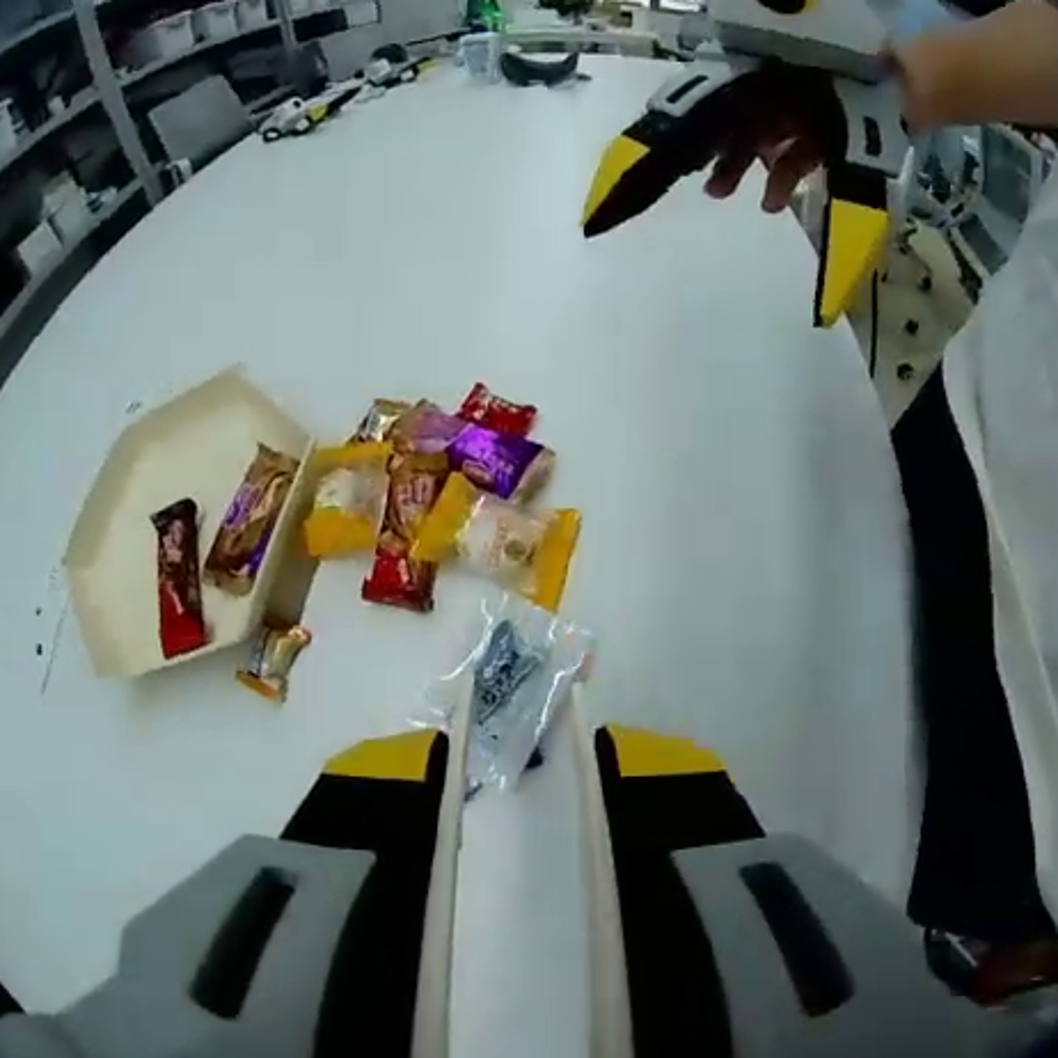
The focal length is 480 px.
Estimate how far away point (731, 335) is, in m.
0.299
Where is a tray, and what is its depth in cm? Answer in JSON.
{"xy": [186, 449], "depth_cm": 28.6}
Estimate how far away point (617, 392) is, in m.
0.280
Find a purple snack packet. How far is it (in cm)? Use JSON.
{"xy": [507, 468], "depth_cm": 24.5}
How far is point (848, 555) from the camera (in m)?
0.219
